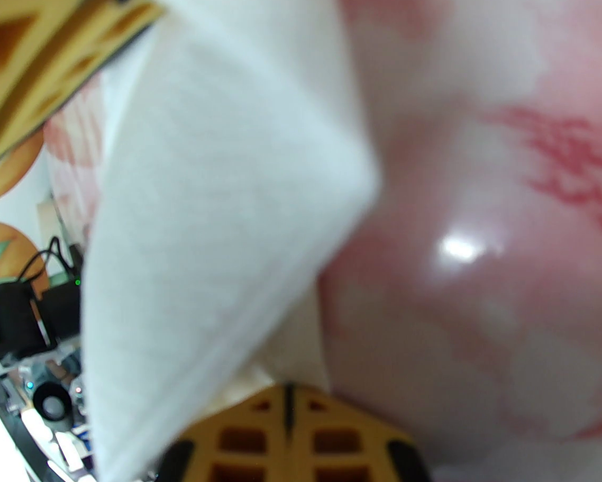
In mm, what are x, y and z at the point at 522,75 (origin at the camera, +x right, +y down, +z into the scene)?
(29, -21, 35)

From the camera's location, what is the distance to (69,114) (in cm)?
22.3

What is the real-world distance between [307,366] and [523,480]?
2.47 inches

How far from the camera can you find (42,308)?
291mm

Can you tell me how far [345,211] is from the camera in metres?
0.060

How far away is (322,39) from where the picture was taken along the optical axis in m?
0.052

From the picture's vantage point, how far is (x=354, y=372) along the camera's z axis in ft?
0.254

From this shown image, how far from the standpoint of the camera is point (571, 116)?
32mm

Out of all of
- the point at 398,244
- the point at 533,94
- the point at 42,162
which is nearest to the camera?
the point at 533,94

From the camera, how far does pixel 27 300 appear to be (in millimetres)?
270

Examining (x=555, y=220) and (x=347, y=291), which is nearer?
(x=555, y=220)

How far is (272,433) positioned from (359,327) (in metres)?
0.029

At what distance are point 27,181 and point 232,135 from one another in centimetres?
64.7

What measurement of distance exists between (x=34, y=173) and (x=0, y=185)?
0.076 meters

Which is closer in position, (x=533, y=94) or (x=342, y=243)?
(x=533, y=94)

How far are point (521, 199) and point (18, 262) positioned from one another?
2.420 feet

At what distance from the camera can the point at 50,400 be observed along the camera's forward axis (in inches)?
26.60

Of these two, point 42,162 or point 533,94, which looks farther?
point 42,162

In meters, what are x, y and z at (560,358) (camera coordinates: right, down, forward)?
(0.041, 0.019, 0.041)

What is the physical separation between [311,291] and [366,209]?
0.082ft

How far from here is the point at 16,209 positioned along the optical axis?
478 millimetres

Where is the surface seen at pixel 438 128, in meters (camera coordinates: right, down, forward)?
(0.020, -0.016, 0.047)

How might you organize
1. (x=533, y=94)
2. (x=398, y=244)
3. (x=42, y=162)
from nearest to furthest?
(x=533, y=94) → (x=398, y=244) → (x=42, y=162)
